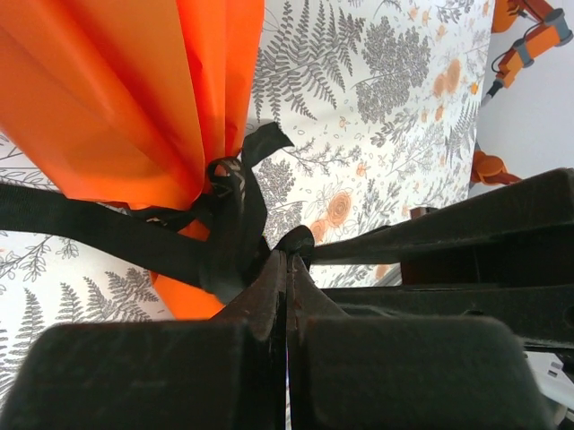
Tell me how far into the scene the knot at (226, 179) sits, measured from the camera.
7.2 inches
What depth does the camera see the paper at (135, 90) at?
5.5 inches
Nearer to camera: the surface at (144, 145), or the ribbon at (108, 228)?
The surface at (144, 145)
